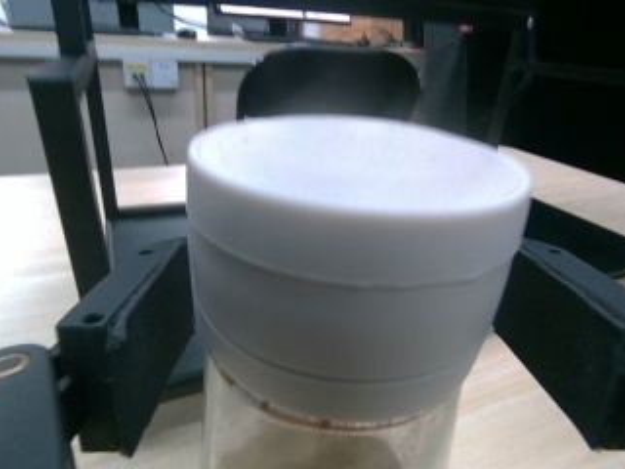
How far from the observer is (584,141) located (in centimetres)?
137.7

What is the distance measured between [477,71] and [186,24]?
114.8 centimetres

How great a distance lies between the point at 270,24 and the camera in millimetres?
1812

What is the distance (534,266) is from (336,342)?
4.9cm

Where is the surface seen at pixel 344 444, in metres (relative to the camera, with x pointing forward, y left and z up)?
(0.071, -0.005, -0.035)

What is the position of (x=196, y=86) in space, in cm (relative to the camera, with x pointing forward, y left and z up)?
(144.8, 40.0, 50.7)

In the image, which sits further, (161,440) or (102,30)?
(102,30)

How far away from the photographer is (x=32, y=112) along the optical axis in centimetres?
127.6

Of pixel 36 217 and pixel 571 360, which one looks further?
pixel 36 217

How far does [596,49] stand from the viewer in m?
1.297

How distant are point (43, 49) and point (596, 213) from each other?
142.5 centimetres

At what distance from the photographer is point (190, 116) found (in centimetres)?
148.0

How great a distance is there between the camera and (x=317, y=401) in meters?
0.068

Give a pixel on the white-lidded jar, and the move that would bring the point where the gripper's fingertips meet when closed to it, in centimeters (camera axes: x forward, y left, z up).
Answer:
[356,284], offset (-5.7, 0.1, 0.1)

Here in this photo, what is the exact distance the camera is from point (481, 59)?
1494mm

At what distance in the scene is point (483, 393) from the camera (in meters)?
0.258

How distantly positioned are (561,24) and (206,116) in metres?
1.209

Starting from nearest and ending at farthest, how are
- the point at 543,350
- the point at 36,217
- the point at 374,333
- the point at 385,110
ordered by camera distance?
1. the point at 374,333
2. the point at 543,350
3. the point at 36,217
4. the point at 385,110
